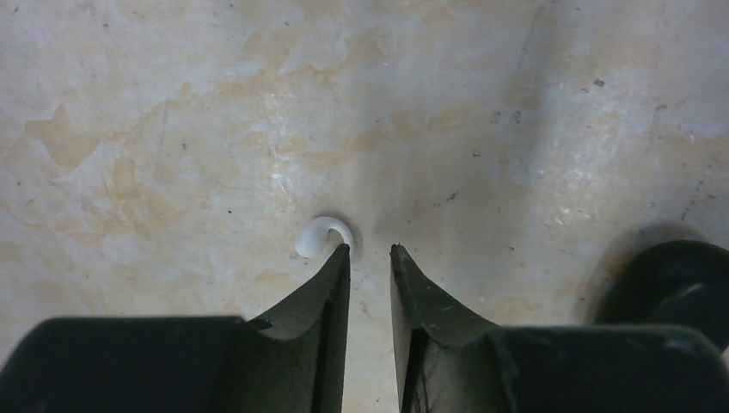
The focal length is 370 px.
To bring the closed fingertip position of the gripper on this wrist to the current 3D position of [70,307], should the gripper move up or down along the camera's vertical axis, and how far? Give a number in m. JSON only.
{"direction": "down", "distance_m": 0.044}

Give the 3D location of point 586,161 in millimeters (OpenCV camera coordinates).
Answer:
(80, -17, 136)

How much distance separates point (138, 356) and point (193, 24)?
154 millimetres

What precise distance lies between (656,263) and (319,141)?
134 mm

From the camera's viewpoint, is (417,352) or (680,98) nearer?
(417,352)

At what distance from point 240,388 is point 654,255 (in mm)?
151

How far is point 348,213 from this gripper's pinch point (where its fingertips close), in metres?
0.03

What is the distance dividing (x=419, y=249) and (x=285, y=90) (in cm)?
8.8

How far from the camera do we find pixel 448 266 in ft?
0.54

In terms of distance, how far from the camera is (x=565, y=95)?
0.13 m

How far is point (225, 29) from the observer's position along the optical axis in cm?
14.6

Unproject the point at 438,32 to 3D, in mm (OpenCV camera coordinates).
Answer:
(24, -62, 131)

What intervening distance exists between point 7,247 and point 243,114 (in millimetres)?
188

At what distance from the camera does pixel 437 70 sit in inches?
5.34

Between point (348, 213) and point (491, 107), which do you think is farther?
point (348, 213)

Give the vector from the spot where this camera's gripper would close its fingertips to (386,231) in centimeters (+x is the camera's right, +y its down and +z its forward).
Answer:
(0.7, -0.9, 1.5)

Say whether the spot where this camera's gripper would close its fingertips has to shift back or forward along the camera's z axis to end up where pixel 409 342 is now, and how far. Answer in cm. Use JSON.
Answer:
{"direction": "back", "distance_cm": 7.2}

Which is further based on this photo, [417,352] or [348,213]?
[348,213]

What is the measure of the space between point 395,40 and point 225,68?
0.07 m

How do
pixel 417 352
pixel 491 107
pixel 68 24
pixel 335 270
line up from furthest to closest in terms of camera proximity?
pixel 68 24 > pixel 491 107 > pixel 335 270 > pixel 417 352

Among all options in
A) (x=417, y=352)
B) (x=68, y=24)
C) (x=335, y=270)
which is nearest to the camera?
(x=417, y=352)

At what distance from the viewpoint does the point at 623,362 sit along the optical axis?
1.23 inches

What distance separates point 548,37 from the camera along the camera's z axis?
125 mm

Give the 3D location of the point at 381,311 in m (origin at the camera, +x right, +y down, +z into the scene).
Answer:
(0.005, 0.051, 0.181)

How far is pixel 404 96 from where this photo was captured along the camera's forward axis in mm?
141

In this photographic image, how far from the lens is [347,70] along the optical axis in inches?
5.60

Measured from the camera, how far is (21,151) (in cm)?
19.1
